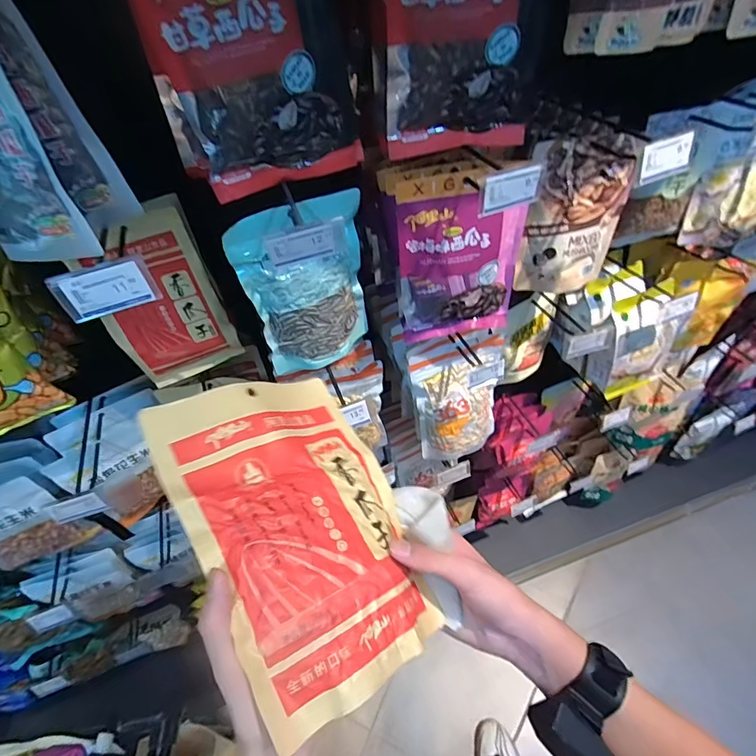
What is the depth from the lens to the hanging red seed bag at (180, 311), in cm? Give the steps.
Opposite edges: (123, 223), (193, 377)
Real span across the line of sight: about 23.0 cm
Span in the image = sqrt((193 - 123)^2 + (377 - 223)^2) = 169 px
Focal length: about 440 px
Depth = focal length * real span / span in the image = 440 * 23.0 / 169 = 59.9 cm
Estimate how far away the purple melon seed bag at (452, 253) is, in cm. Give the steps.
Opposite edges: (460, 162), (460, 332)
Real span across the line of sight: about 24.2 cm
Span in the image = 332 - 162 = 170 px
Depth = focal length * real span / span in the image = 440 * 24.2 / 170 = 62.6 cm
